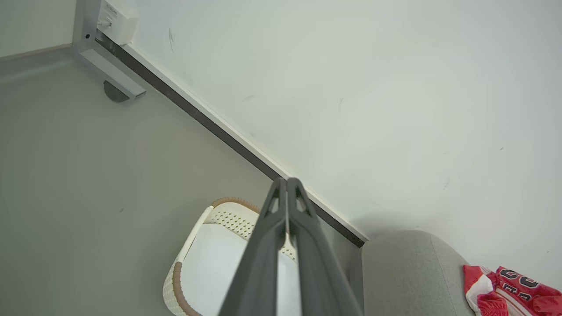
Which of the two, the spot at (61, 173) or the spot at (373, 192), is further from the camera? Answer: The spot at (373, 192).
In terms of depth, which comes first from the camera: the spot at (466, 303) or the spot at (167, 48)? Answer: The spot at (466, 303).
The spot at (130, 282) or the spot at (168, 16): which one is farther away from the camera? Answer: The spot at (168, 16).
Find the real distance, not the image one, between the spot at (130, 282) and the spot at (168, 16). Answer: 639 millimeters.
